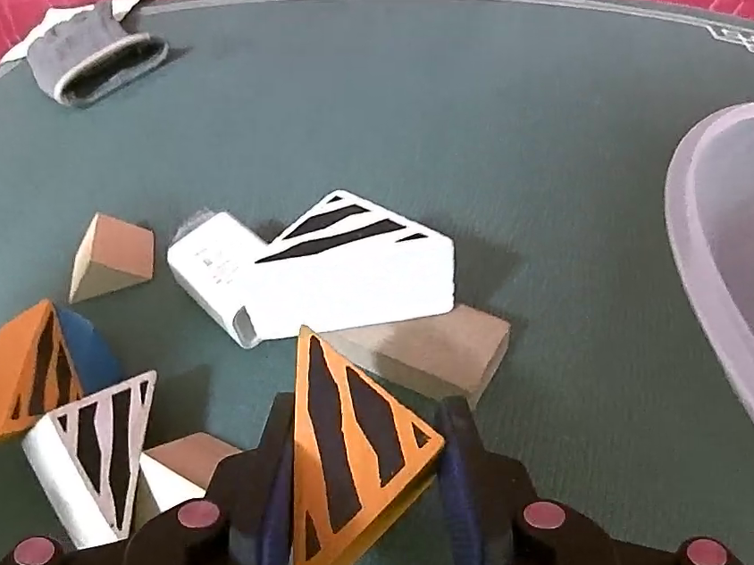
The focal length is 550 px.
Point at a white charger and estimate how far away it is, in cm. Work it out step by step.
Position in the image: (213, 278)
Edges: (199, 304), (264, 241)
Apparent size = sqrt((264 - 199)^2 + (304 - 241)^2) = 91 px
Physical size: about 3.0 cm
Depth = focal length * physical size / apparent size = 550 * 3.0 / 91 = 18.1 cm
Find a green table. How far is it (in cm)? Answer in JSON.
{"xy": [545, 161], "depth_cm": 23.5}
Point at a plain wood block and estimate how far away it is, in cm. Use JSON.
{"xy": [442, 353], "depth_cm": 15.4}
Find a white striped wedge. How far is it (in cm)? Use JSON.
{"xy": [365, 260], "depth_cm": 14.4}
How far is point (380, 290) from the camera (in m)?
0.152
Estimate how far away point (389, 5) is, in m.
0.388
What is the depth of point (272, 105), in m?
0.294
